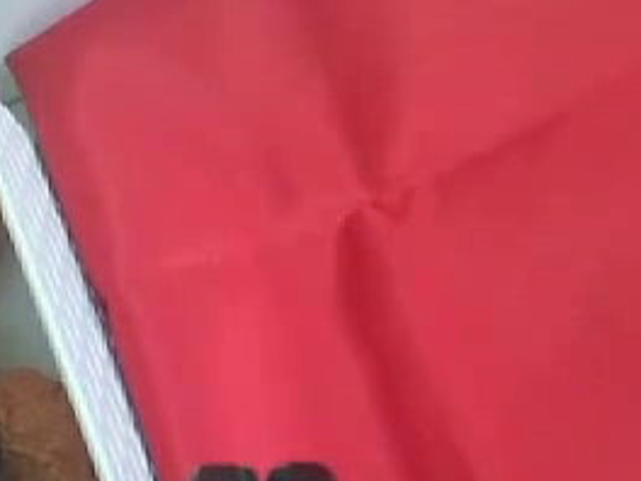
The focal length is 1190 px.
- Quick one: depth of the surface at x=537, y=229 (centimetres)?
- 36.5 centimetres
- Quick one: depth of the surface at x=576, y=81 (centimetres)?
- 37.8 centimetres
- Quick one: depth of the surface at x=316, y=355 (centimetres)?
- 37.0 centimetres
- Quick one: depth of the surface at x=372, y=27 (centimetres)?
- 39.7 centimetres
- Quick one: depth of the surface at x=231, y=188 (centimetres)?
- 39.6 centimetres
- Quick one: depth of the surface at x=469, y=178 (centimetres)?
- 37.8 centimetres
